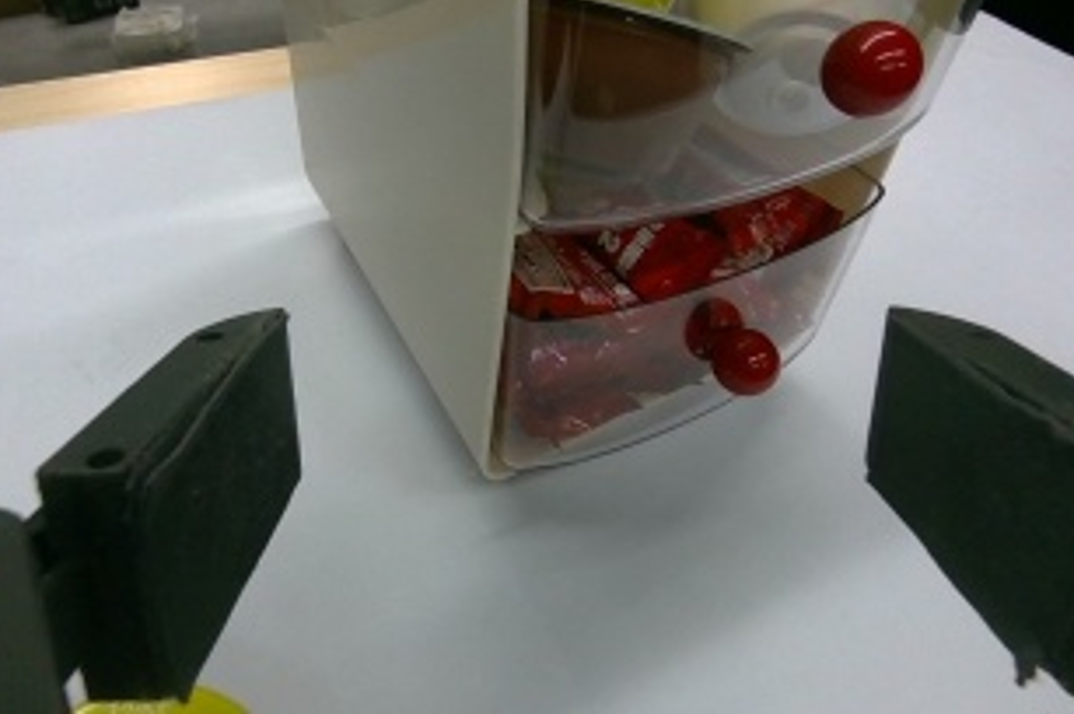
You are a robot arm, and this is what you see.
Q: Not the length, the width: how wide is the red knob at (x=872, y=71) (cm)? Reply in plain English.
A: Width-wise, the red knob at (x=872, y=71) comes in at 1.7 cm.
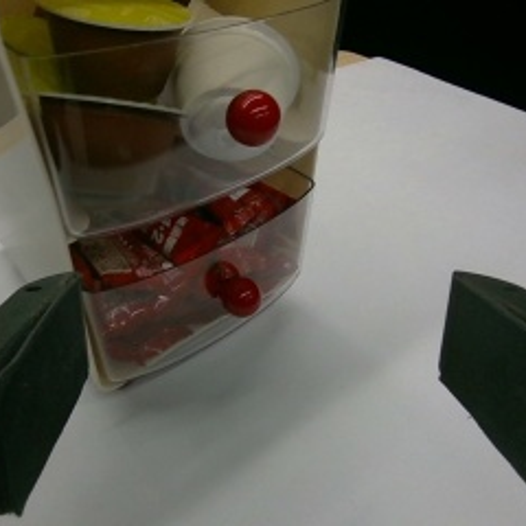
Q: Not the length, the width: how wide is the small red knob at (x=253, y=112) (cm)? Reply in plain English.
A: Width-wise, the small red knob at (x=253, y=112) comes in at 1.6 cm.
